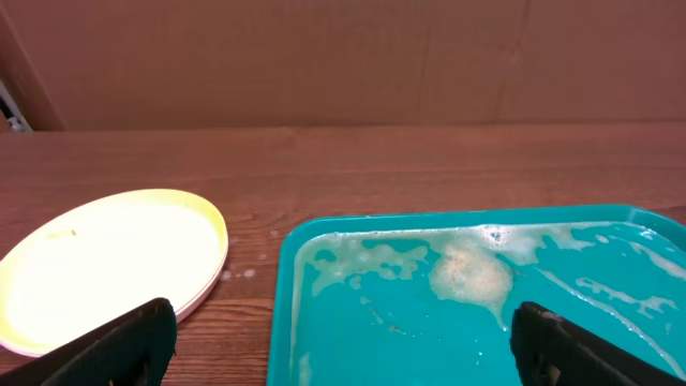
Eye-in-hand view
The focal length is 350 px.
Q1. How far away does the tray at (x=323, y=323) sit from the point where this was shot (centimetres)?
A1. The tray at (x=323, y=323) sits about 27.7 centimeters away.

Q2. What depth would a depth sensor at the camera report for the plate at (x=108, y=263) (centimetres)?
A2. The depth is 32.1 centimeters.

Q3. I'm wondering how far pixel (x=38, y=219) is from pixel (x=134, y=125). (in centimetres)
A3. approx 28.6 centimeters

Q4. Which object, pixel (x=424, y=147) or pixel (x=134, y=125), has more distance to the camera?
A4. Pixel (x=134, y=125).

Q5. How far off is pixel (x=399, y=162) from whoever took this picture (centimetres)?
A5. It's roughly 50.5 centimeters from the lens.

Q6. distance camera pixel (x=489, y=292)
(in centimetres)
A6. Depth: 30.3 centimeters.

